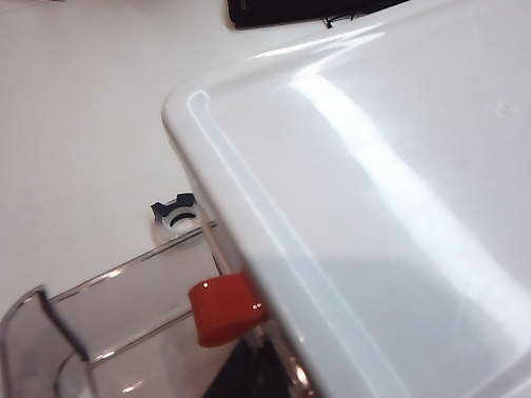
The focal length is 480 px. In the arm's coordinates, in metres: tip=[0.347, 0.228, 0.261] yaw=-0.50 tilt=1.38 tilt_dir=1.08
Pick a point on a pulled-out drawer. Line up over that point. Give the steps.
Pulled-out drawer: pixel (96, 346)
Going straight down, the gripper lands at: (256, 361)
Error right in the picture ≈ -0.146 m
Error up in the picture ≈ 0.124 m
Picture right, in the arm's axes = (cos(yaw), sin(yaw)) = (cos(-0.50), sin(-0.50)) = (0.878, -0.479)
Picture up, in the arm's axes = (-sin(yaw), cos(yaw)) = (0.479, 0.878)
Move = error right × picture right + error up × picture up = -0.146 × (0.878, -0.479) + 0.124 × (0.479, 0.878) = (-0.069, 0.179) m
New position = tip + move = (0.347, 0.228) + (-0.069, 0.179) = (0.278, 0.407) m
Distance to move = √((-0.069)² + 0.179²) = 0.192 m
Already lined up (within 0.02 m)? 0.192 ≥ 0.02, so no
